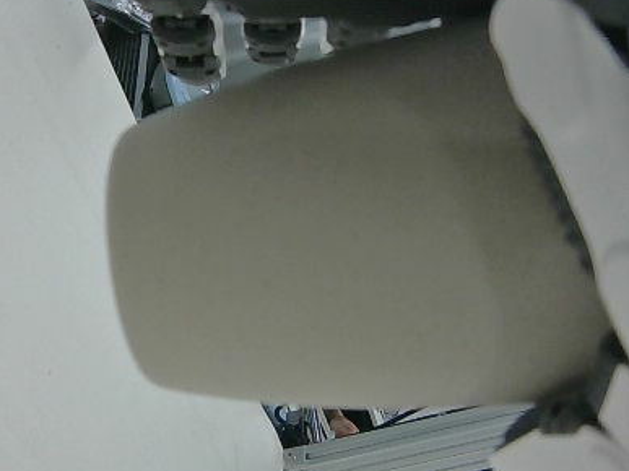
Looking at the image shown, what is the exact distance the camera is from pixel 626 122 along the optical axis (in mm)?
75

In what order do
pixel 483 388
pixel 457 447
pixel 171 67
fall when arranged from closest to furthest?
pixel 483 388, pixel 171 67, pixel 457 447

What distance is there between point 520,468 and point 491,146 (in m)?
0.049

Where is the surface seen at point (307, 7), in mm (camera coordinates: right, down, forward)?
(-1, -29, 96)

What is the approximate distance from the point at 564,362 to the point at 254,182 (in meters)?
0.052

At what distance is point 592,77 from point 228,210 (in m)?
0.060

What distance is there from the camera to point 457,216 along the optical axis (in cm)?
10.5

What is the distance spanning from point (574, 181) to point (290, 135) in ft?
0.157

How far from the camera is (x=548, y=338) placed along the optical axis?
107 mm

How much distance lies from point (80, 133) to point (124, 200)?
0.366 meters

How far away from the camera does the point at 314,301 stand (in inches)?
4.46

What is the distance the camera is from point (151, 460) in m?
0.456

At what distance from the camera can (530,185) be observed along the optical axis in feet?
0.340

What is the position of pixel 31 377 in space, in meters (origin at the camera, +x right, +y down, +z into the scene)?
(-0.130, 0.065, 0.341)

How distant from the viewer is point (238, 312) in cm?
11.9

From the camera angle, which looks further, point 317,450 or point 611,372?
point 317,450

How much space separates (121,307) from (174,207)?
2.1 centimetres

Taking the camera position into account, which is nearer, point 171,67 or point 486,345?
point 486,345

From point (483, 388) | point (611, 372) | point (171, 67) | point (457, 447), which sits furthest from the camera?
point (457, 447)

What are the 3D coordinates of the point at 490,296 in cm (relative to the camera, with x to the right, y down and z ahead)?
(2.4, 0.8, 10.5)

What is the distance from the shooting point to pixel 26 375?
337mm

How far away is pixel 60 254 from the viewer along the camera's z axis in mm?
402

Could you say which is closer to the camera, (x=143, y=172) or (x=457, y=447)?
(x=143, y=172)
